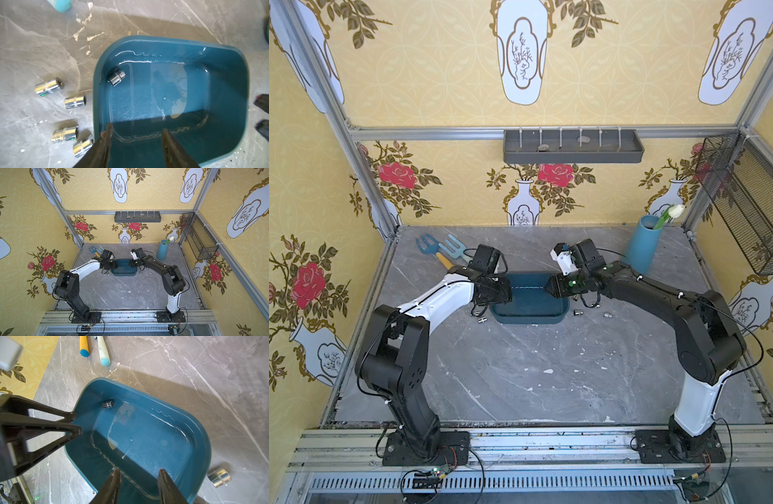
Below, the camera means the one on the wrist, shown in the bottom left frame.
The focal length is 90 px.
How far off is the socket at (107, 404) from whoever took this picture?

Its depth is about 23 centimetres.

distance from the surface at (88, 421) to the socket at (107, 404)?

I get 6 centimetres.

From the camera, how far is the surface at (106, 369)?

Close to 27 centimetres.

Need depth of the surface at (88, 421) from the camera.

Roughly 23 centimetres from the viewpoint.

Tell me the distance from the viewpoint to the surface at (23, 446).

It's roughly 10 centimetres from the lens.

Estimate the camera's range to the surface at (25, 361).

Looks like 38 centimetres.

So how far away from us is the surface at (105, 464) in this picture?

About 21 centimetres from the camera.

